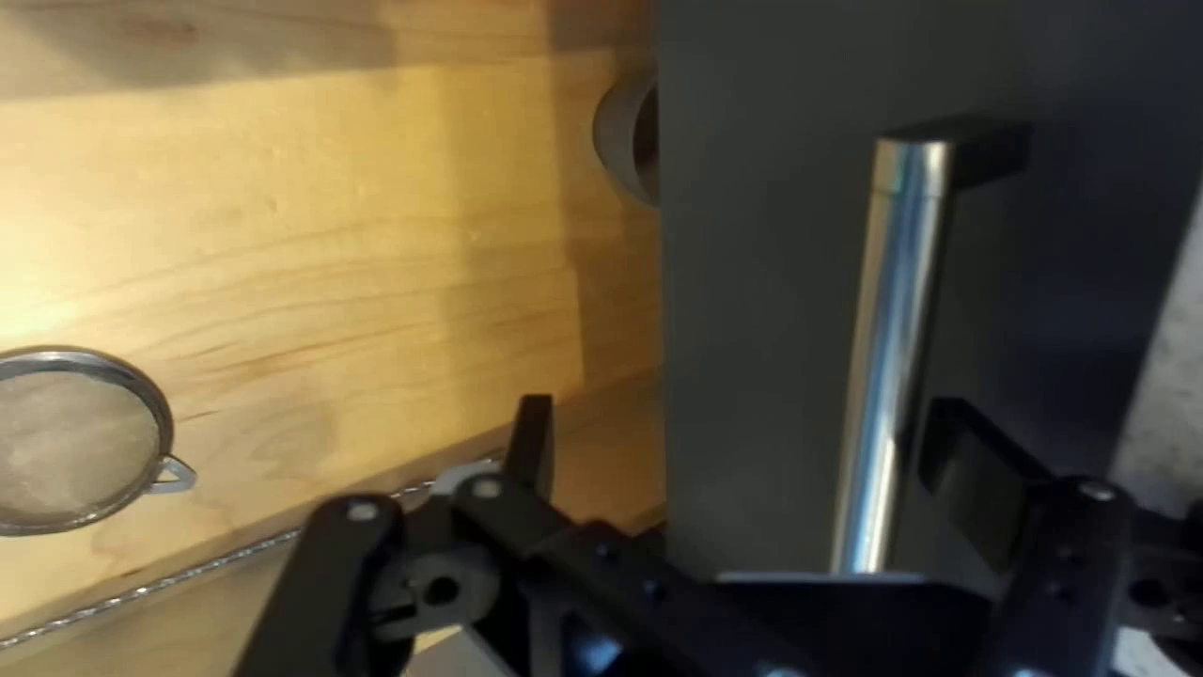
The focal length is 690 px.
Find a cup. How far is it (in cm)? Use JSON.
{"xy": [625, 136], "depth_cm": 32.2}
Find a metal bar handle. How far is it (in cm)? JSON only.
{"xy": [888, 349], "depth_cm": 14.3}
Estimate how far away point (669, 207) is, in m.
0.24
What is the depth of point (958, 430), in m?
0.14
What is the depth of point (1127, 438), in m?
0.13
